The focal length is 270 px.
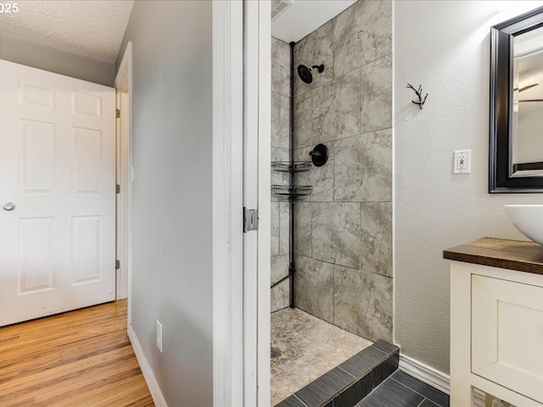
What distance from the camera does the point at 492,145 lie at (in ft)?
3.99

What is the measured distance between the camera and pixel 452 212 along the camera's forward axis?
1362 millimetres

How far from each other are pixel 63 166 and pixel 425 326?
3073mm

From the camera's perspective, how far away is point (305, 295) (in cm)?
226

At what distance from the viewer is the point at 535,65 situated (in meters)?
1.13

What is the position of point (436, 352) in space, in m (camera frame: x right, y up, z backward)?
(0.88, -0.79, -1.42)

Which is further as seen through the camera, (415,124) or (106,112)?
(106,112)

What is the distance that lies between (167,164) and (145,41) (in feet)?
2.97

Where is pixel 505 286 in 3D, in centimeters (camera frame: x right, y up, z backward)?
(72, -25, -81)

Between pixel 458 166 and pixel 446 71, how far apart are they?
50cm

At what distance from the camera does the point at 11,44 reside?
2.40 m

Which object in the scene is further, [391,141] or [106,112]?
[106,112]

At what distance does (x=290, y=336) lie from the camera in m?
1.89

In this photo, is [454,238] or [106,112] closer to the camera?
[454,238]

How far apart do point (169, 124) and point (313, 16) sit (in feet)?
4.91

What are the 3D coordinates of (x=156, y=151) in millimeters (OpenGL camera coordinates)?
(-585, 269, -1417)

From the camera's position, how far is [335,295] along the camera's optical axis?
78.6 inches

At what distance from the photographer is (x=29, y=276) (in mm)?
2344

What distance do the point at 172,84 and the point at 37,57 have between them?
2.27m

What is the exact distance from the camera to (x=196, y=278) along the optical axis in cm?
97

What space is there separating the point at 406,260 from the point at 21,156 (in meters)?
3.02

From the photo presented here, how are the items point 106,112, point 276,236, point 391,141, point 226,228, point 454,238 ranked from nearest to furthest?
point 226,228 < point 454,238 < point 391,141 < point 276,236 < point 106,112

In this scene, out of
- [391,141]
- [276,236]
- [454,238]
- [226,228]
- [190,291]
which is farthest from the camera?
[276,236]
